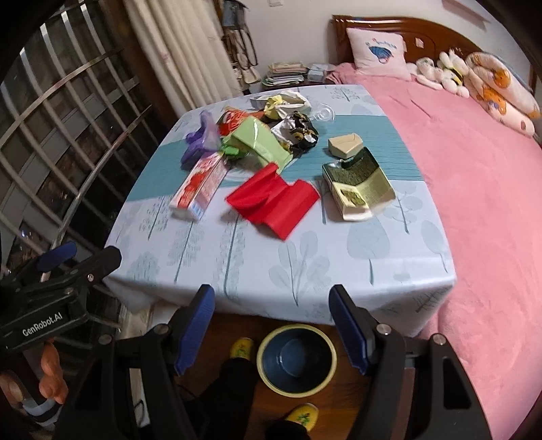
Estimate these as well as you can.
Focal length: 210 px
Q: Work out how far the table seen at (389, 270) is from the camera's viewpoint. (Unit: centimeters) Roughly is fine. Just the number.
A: 22
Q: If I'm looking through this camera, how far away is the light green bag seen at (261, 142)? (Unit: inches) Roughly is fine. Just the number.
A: 12
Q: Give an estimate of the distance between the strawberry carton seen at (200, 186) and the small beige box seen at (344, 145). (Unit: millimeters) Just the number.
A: 248
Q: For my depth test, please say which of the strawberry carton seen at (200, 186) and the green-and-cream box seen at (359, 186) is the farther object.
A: strawberry carton
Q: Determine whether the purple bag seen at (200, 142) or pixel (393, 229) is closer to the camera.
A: pixel (393, 229)
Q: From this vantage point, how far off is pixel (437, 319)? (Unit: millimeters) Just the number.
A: 290
